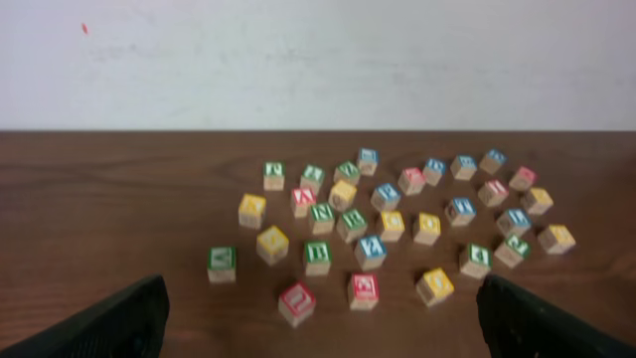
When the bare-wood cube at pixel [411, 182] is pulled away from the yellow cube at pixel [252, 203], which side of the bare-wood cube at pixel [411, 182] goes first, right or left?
Right.

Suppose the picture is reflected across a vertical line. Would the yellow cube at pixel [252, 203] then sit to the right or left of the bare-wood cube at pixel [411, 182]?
Right.

